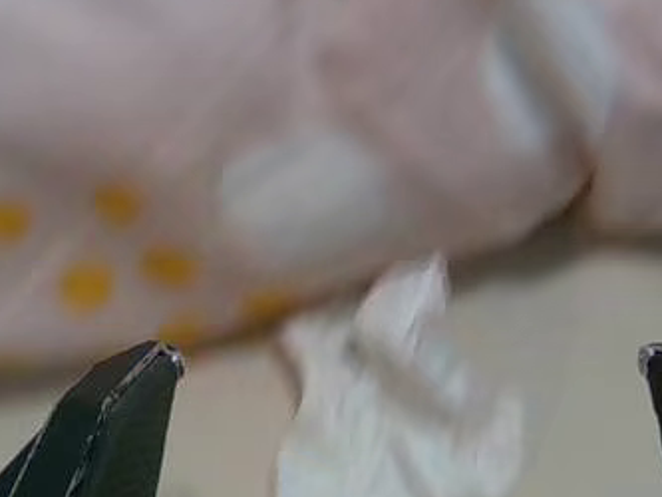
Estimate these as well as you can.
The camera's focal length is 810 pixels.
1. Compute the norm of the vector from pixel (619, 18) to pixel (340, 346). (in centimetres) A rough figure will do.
11
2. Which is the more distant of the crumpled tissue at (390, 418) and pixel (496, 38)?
crumpled tissue at (390, 418)
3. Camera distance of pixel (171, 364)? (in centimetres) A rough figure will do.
11
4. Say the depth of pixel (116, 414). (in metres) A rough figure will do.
0.09
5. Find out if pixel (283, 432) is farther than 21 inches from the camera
No.
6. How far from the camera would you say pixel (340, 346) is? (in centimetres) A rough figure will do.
23
